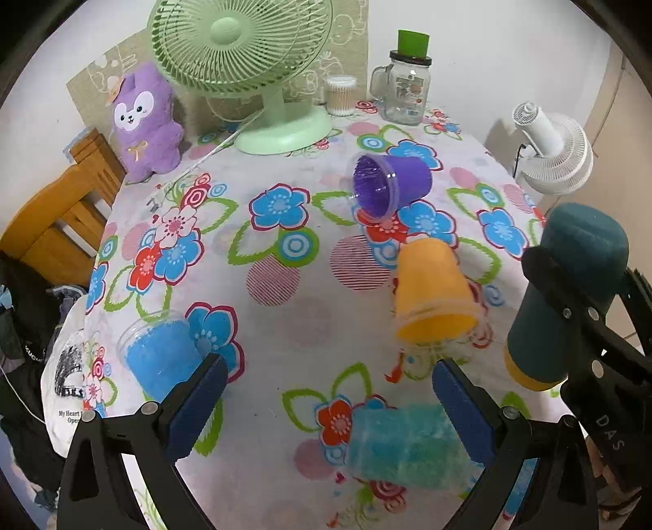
(1) Give me the range from the camera to the orange cup at (x=434, y=300). I need it in centimetres.
Solution: Close to 15.6 cm.
(2) Pick the nearer of the purple plush toy at (x=145, y=126) and the small cotton-swab box at (x=340, y=96).
Solution: That's the purple plush toy.
(3) does point (x=336, y=217) sit closer to the lens than the teal-green cup at (x=404, y=444) does
Solution: nope
(4) What's the camera's distance to the floral tablecloth at (x=285, y=310), in centimetres?
Solution: 22.9 cm or so.
(5) How much extra depth does point (x=346, y=243) have over the purple cup at (x=391, y=186), in centimetres?
Solution: It's 4.4 cm deeper.
(6) I'd like the distance from the camera to the blue cup at (x=161, y=357). I need it in centimetres.
Solution: Somewhere near 15.2 cm.
